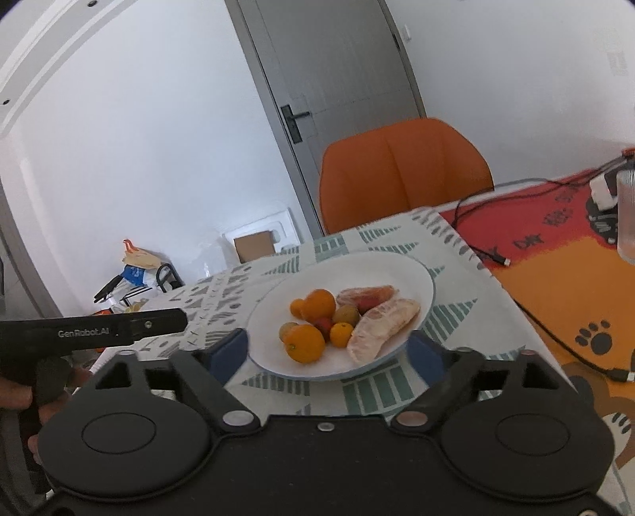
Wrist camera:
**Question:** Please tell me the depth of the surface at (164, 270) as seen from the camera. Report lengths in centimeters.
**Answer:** 180.7 cm

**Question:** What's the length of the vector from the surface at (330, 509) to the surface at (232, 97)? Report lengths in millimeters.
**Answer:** 1838 mm

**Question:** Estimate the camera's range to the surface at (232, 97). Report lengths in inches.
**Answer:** 58.1 in

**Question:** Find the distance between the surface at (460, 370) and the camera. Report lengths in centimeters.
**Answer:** 7.6 cm

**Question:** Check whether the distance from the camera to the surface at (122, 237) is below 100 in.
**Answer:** Yes

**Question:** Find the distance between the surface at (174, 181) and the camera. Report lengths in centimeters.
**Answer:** 166.9 cm

